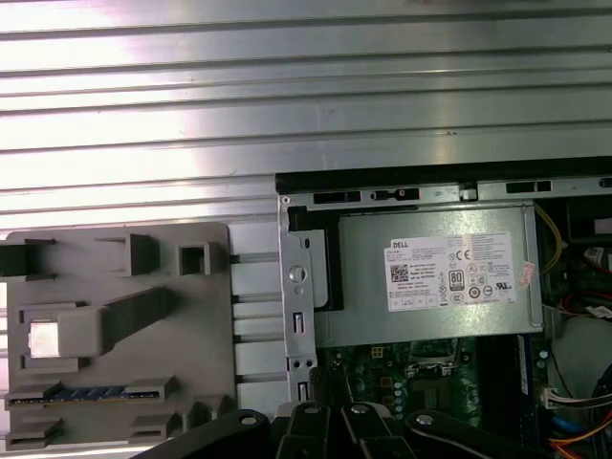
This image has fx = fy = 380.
What's the distance to the spot at <157, 426> from the camera position?
Answer:
34.4cm
From this vantage point, how far off is the spot at <349, 75>?
Answer:
39.0cm
how far is it the spot at <104, 110> to the spot at <349, 75>
Answer:
25.3cm
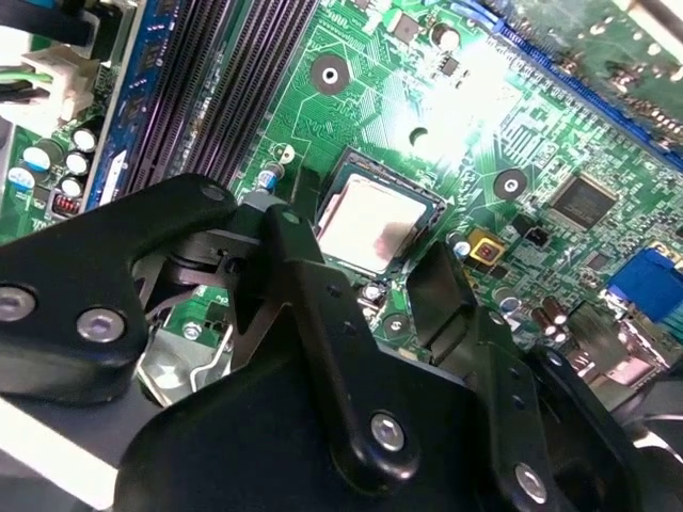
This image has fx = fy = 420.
What's the distance to the spot at <17, 152> from the camera position?
Answer:
13.5cm
From this vantage point, how far off is the spot at <360, 415>?
Answer:
6.4cm
how far is it the spot at <614, 478> to the spot at <360, 415>
Answer:
6.6cm
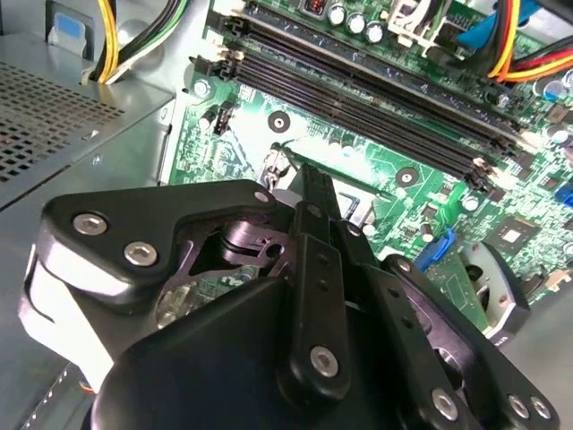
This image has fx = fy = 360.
What's the distance to the spot at <512, 382> from the camera position?
Answer:
8.8cm
From this vantage point, how far off is the spot at <261, 349>?
Answer:
6.8cm
how far is it the spot at <512, 382> to the spot at <261, 349>
Answer:
6.6cm
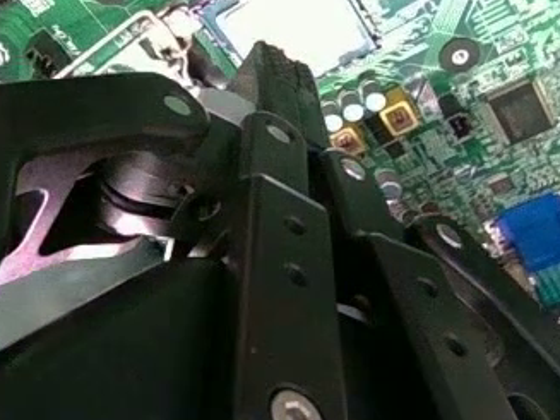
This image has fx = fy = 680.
What's the distance to the spot at <14, 143> from the camera position?
Answer:
8.3cm
From this vantage point, how far off is the spot at <321, 76>?
Answer:
20.5cm
how far is it the spot at <367, 93> to the spot at <124, 67>
Answer:
7.5cm
